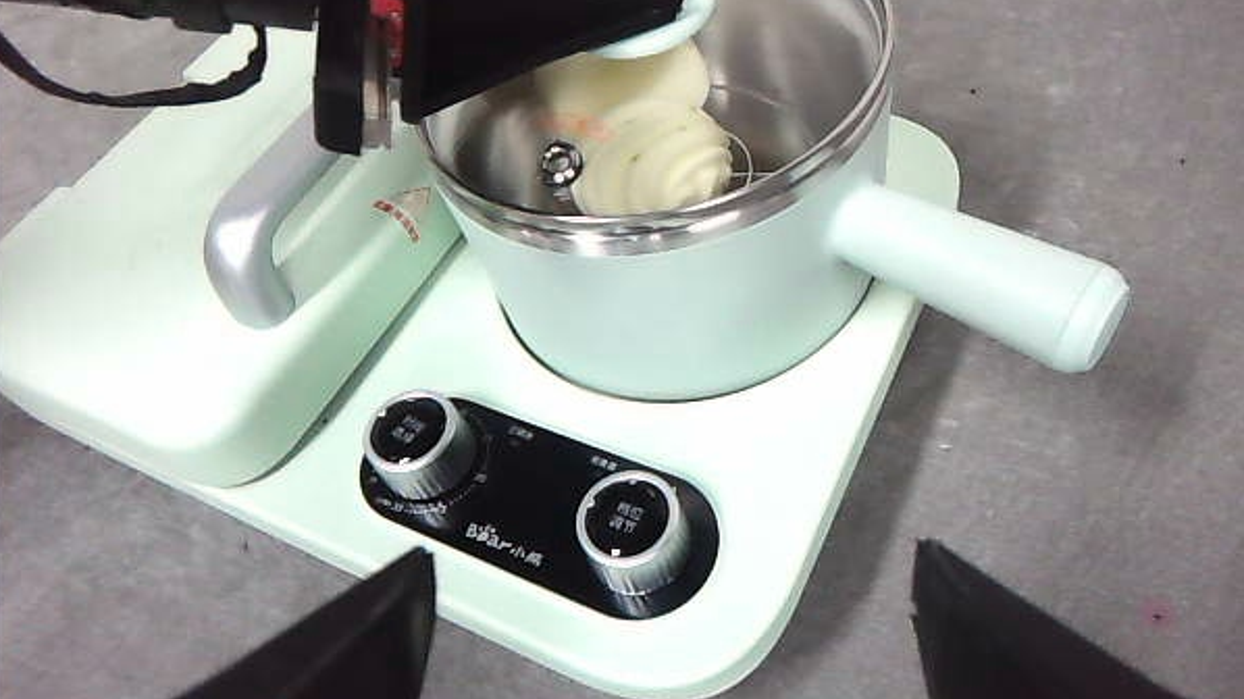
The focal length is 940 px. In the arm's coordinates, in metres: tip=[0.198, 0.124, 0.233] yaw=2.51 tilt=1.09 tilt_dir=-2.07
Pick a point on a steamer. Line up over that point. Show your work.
Steamer: at (695, 302)
Going straight down, the gripper lands: below the image
Error right in the image ≈ -0.015 m
Error up in the image ≈ 0.139 m
Image right, in the arm's axes = (cos(yaw), sin(yaw)) = (cos(2.51), sin(2.51)) = (-0.807, 0.590)
Image up, in the arm's axes = (-sin(yaw), cos(yaw)) = (-0.590, -0.807)
Move = error right × image right + error up × image up = -0.015 × (-0.807, 0.590) + 0.139 × (-0.590, -0.807) = (-0.070, -0.121) m
Target = tip + move = (0.198, 0.124) + (-0.070, -0.121) = (0.128, 0.003) m
Distance to move = √((-0.070)² + (-0.121)²) = 0.140 m
Lined up before the move (within 0.02 m)? 0.140 ≥ 0.02, so no
